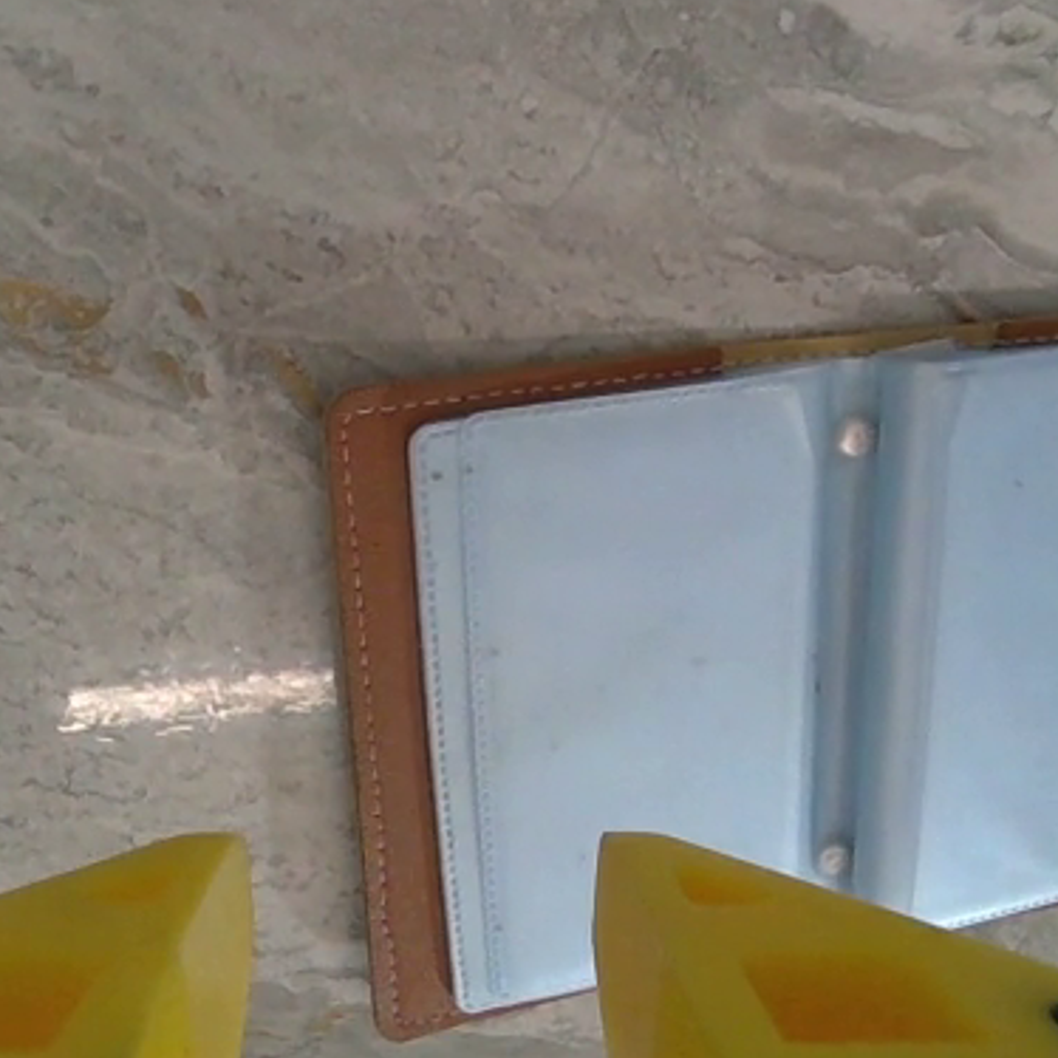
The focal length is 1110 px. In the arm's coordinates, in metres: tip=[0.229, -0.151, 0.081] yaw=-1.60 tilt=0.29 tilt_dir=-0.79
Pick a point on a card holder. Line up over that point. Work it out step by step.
Card holder: pixel (677, 618)
Where the gripper would land: (328, 617)
Error right in the image ≈ 0.050 m
Error up in the image ≈ -0.003 m
Image right, in the arm's axes = (cos(yaw), sin(yaw)) = (cos(-1.60), sin(-1.60)) = (-0.029, -1.000)
Image up, in the arm's axes = (-sin(yaw), cos(yaw)) = (1.000, -0.029)
Move = error right × image right + error up × image up = 0.050 × (-0.029, -1.000) + (-0.003) × (1.000, -0.029) = (-0.004, -0.050) m
Target = tip + move = (0.229, -0.151) + (-0.004, -0.050) = (0.225, -0.201) m
Length of the move = √((-0.004)² + (-0.050)²) = 0.050 m
Lined up before the move (within 0.02 m)? 0.050 ≥ 0.02, so no
